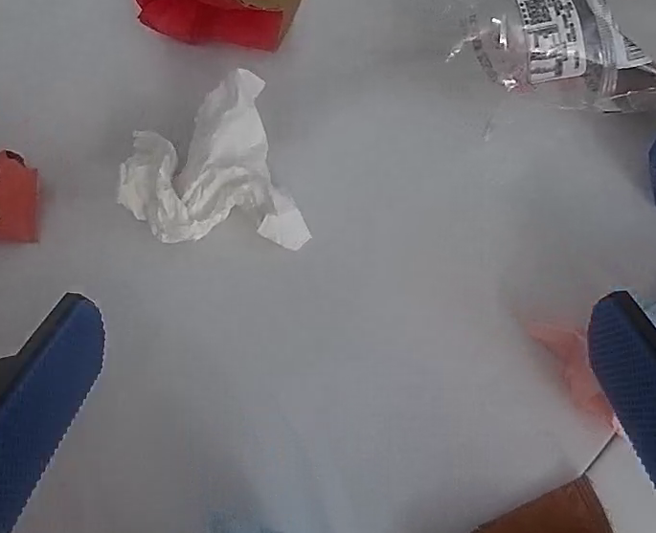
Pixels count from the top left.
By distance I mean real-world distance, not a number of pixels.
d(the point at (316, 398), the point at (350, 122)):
0.123 m.
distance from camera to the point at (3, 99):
0.306 m.
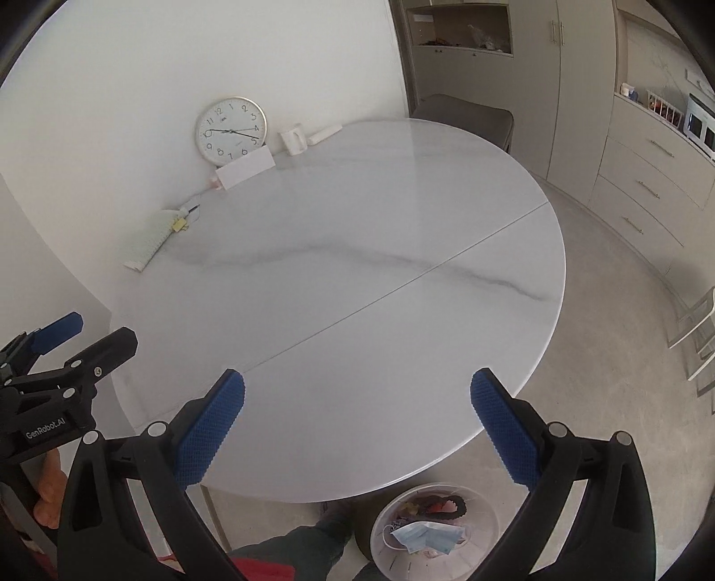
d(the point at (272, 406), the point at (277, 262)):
0.291 m.
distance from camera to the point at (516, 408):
0.080 m.
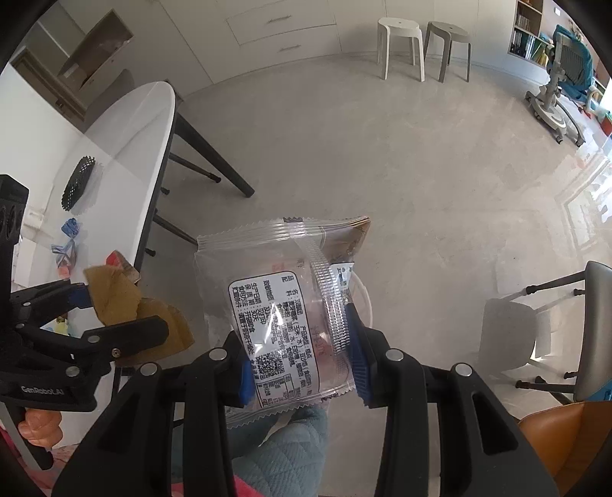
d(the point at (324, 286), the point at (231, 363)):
0.052 m.
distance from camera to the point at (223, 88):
1.625 m.
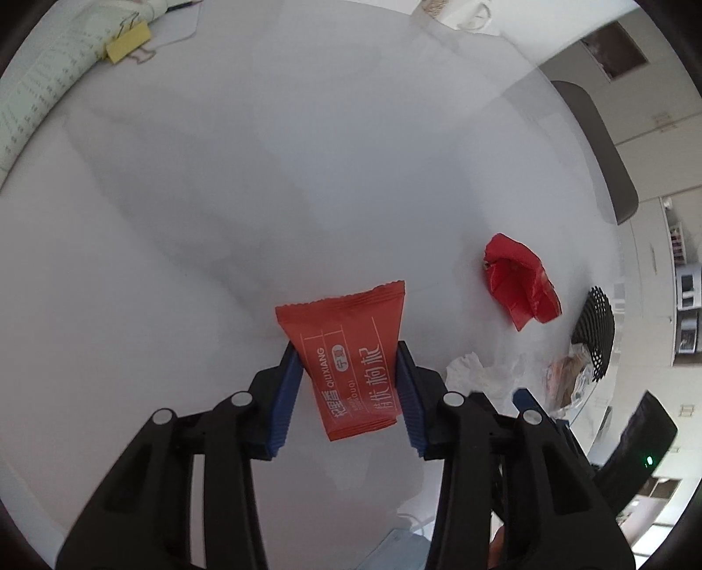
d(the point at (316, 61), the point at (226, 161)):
0.135 m.
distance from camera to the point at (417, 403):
0.081 m.
